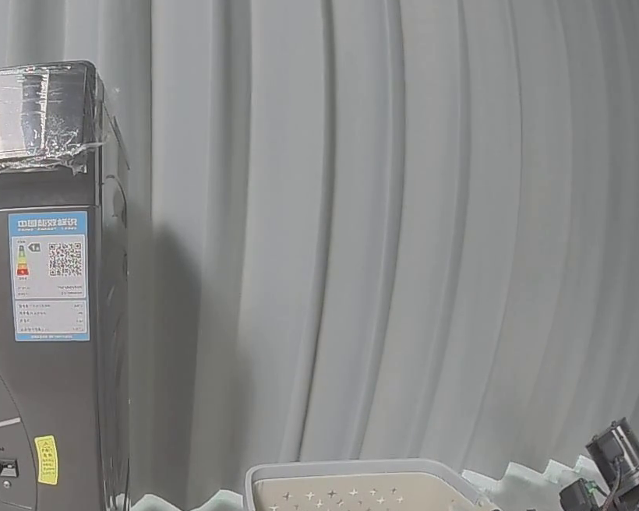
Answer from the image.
Could you work out the distance between the surface at (100,312) and the surface at (90,449), in centimetres? Format: JSON
=> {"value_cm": 13.1}
Can you tell how far the surface at (100,312) is from the camera, in centimetres? Format: JSON
=> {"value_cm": 31.0}
Estimate the distance that separates the surface at (80,357) and the surface at (101,156). (Unit: centimetres) Format: JSON
=> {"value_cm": 17.3}
Say whether the surface at (80,357) sits closer to the lens than the surface at (442,445) does. Format: JSON
=> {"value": true}
Which of the surface at (22,19) or the surface at (159,20) is the shorter distance from the camera? Format: JSON
=> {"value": "surface at (22,19)"}
